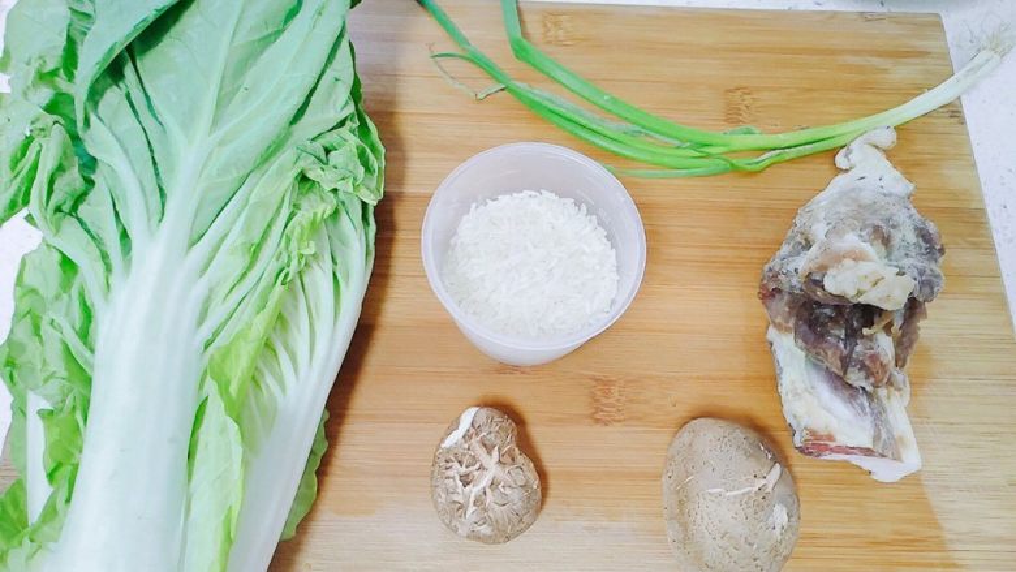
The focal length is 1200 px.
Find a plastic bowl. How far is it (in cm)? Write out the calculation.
Position in the image: (534, 177)
Edge pixels: (427, 211), (644, 256)
Apparent span = sqrt((644 - 427)^2 + (256 - 211)^2) = 222 px
Physical span ≈ 9.1 cm
Depth = focal length * physical span / apparent span = 1200 * 9.1 / 222 = 49.2 cm
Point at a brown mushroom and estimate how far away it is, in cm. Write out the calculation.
Position in the image: (485, 478)
Edge pixels: (469, 408), (496, 543)
Apparent span = sqrt((496 - 469)^2 + (543 - 408)^2) = 138 px
Physical span ≈ 5.2 cm
Depth = focal length * physical span / apparent span = 1200 * 5.2 / 138 = 45.2 cm
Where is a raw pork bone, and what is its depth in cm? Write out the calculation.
Position in the image: (853, 313)
Edge pixels: (846, 459), (866, 133)
Apparent span = sqrt((866 - 846)^2 + (459 - 133)^2) = 327 px
Physical span ≈ 12.9 cm
Depth = focal length * physical span / apparent span = 1200 * 12.9 / 327 = 47.3 cm
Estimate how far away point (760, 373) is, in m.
0.500
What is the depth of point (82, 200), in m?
0.438
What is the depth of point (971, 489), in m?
0.489
